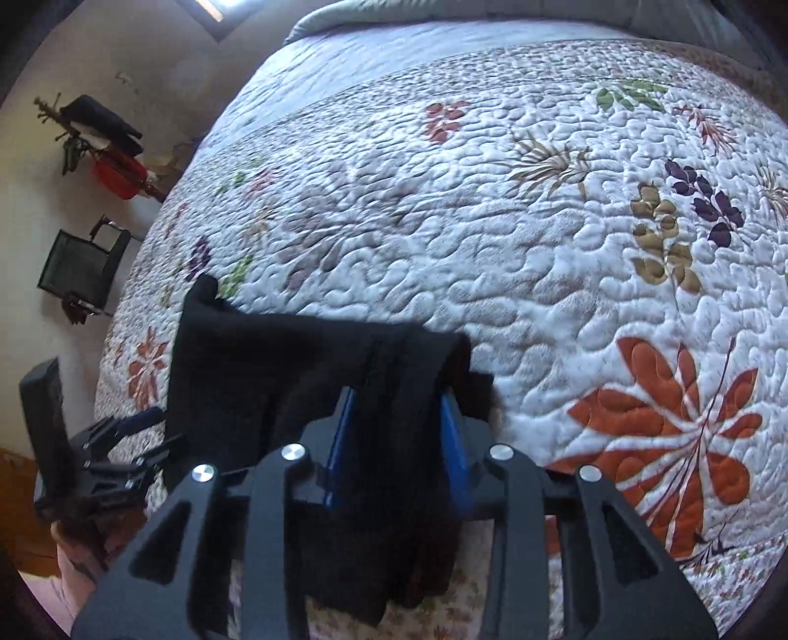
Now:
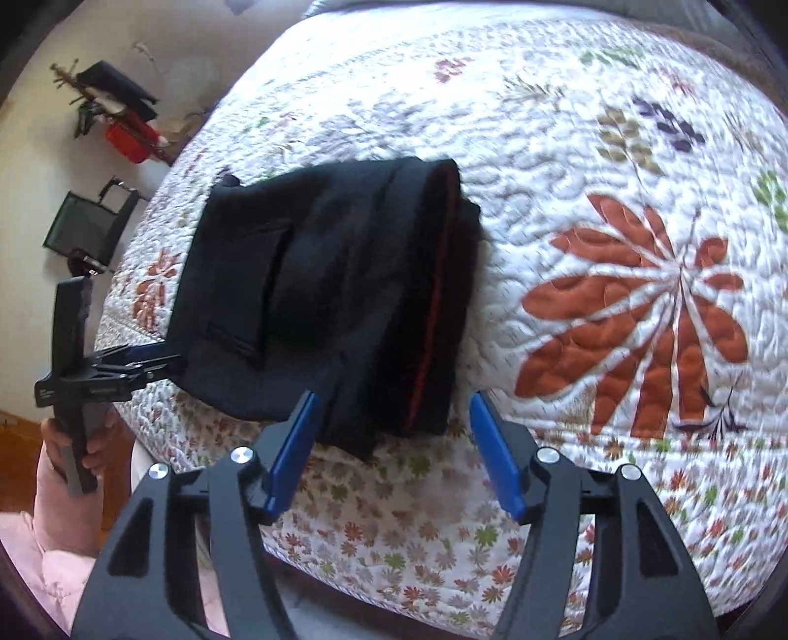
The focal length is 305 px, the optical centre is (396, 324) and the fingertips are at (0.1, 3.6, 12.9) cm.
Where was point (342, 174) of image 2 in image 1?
[329, 339]
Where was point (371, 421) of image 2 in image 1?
[378, 596]
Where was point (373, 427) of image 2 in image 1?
[380, 603]
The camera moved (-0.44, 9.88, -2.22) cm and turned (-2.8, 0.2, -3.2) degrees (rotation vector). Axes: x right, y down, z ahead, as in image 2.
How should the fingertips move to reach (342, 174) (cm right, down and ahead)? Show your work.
Match in image 1: (329, 339)
Lens distortion: too large to triangulate
Estimated depth ≈ 17.9 cm
Right of the camera ≈ -3.5 cm
Down from the camera ≈ -9.8 cm
Offset = (right, down, depth) − fingertips = (-3.5, -9.8, 17.9) − (0.1, 3.6, 12.9) = (-3.6, -13.4, 5.0) cm
Between the fingers? no
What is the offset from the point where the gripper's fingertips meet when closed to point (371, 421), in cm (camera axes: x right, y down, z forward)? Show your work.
Match in image 1: (378, 596)
Lens distortion: too large to triangulate
Estimated depth ≈ 14.6 cm
Right of the camera ≈ -1.3 cm
Down from the camera ≈ 4.8 cm
Offset = (right, down, depth) − fingertips = (-1.3, 4.8, 14.6) − (0.1, 3.6, 12.9) = (-1.4, 1.2, 1.7) cm
Between the fingers? maybe
